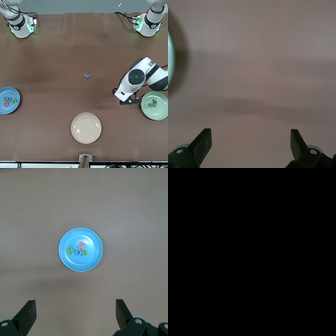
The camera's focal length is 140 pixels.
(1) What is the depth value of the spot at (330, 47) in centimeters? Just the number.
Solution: 21.4
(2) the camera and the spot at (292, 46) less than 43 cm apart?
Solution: yes
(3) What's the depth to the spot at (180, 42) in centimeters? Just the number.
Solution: 24.7
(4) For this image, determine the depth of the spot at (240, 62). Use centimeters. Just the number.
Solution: 24.1
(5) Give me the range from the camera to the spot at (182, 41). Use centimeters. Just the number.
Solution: 24.7
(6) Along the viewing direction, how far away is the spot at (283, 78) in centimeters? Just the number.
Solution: 23.6
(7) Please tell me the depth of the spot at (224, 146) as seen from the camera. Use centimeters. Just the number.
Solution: 28.4
